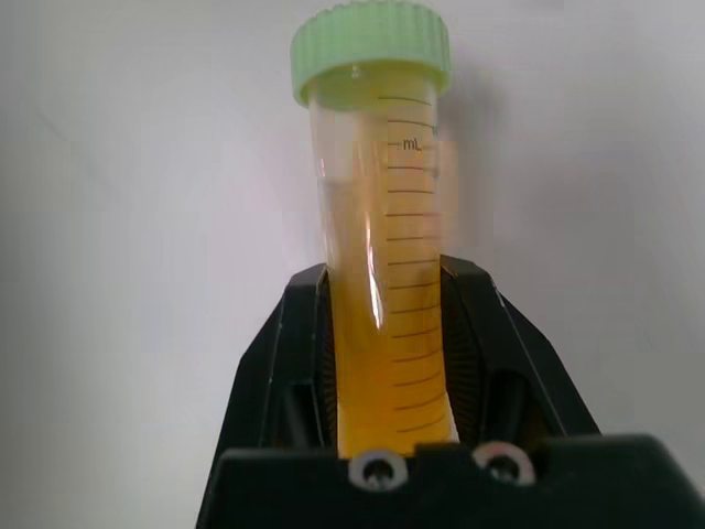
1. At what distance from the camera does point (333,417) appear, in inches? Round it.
Measured from the camera, point (333,417) is 3 in away.
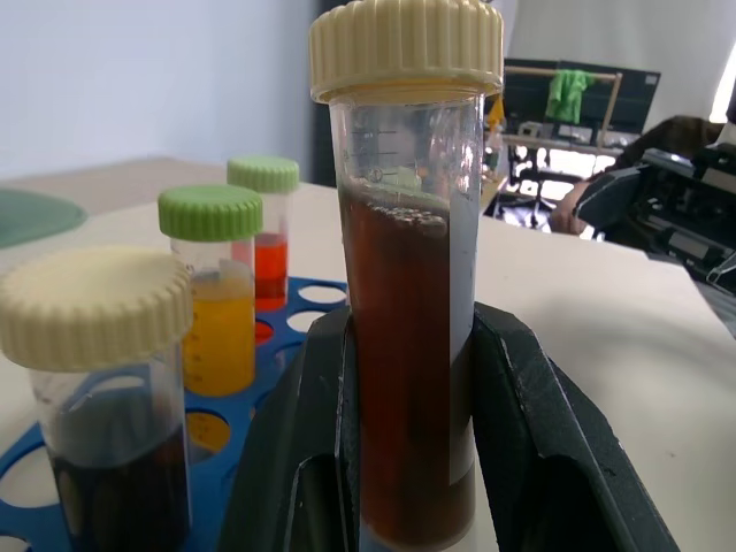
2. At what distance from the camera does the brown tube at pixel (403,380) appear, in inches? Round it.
Measured from the camera, the brown tube at pixel (403,380) is 3 in away.
